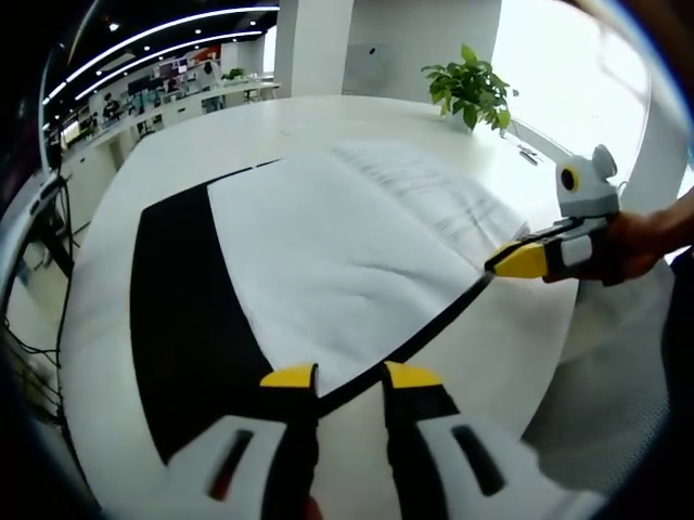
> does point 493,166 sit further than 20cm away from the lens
yes
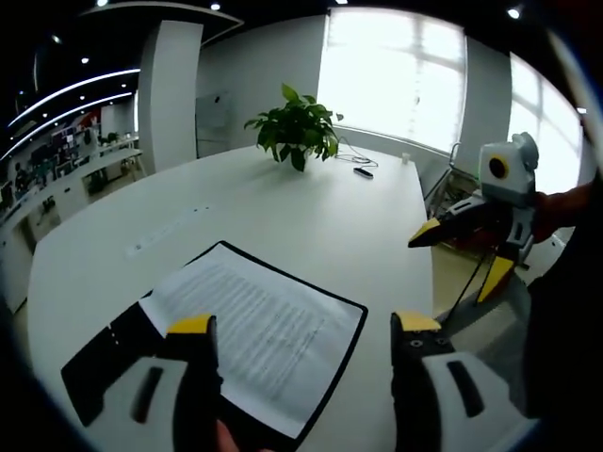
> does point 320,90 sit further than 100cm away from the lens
yes
